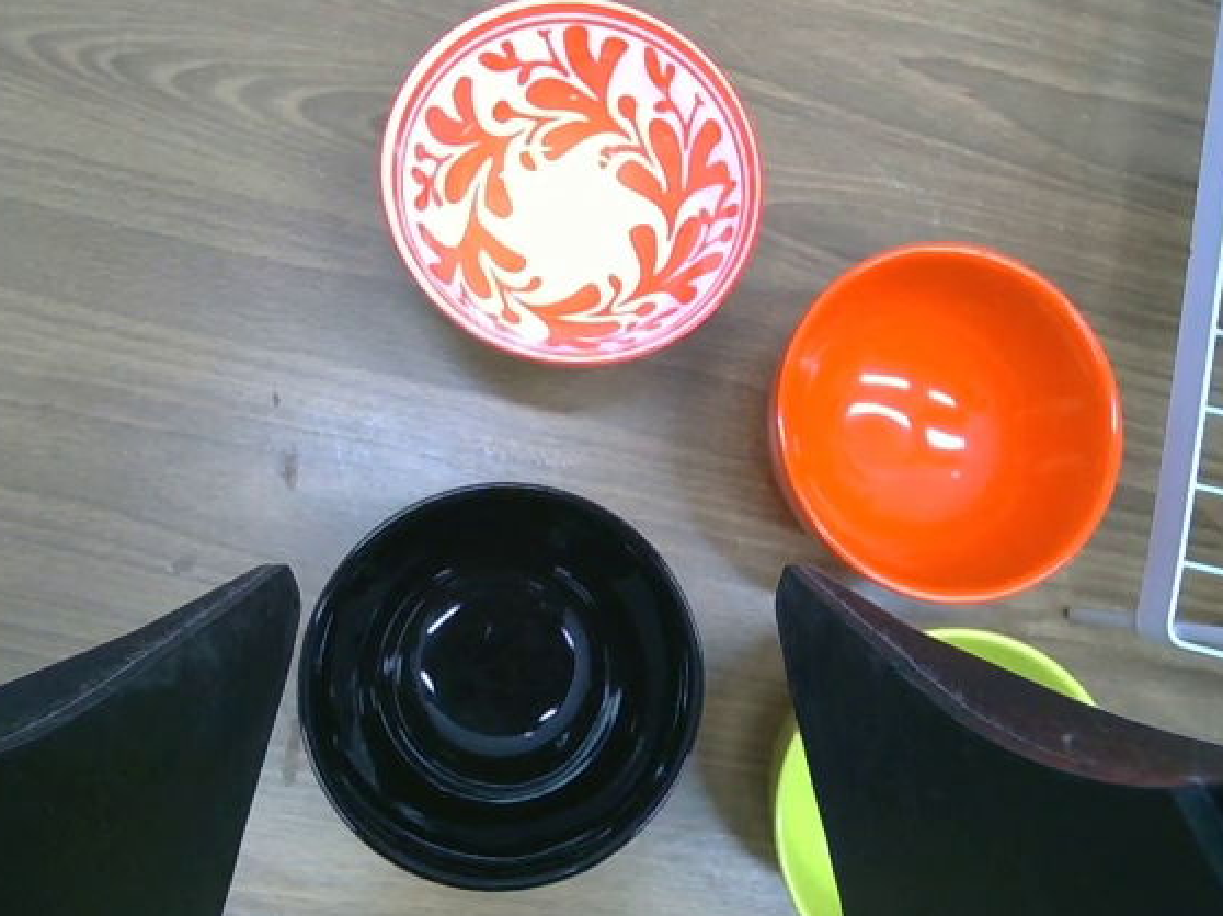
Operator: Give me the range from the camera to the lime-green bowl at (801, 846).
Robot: Maybe 27.5cm.
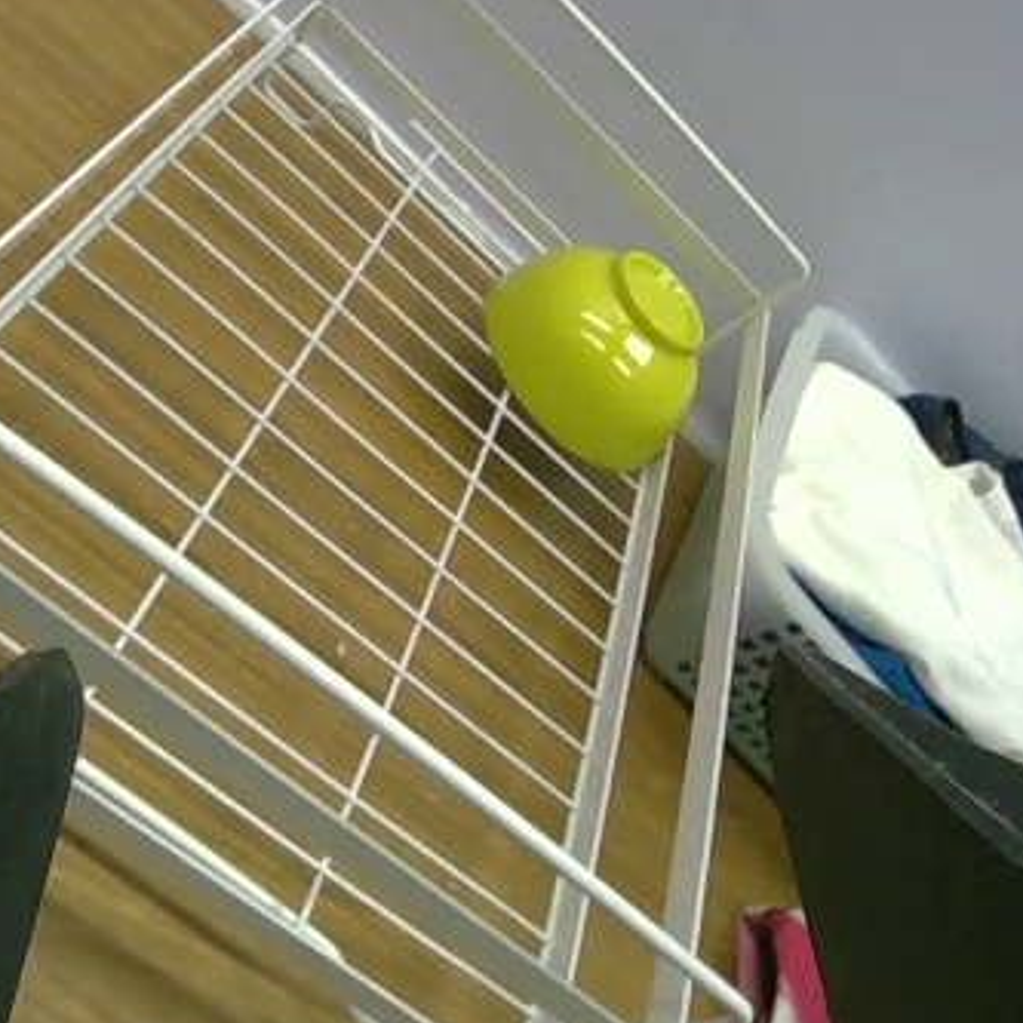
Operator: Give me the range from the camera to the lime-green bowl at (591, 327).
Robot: Maybe 51.8cm.
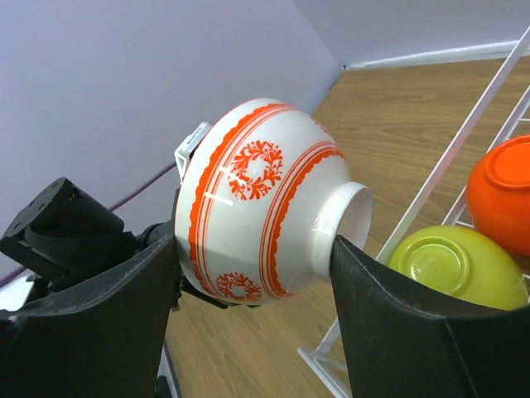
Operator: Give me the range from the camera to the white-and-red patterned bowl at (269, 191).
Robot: Maybe 12.8cm.
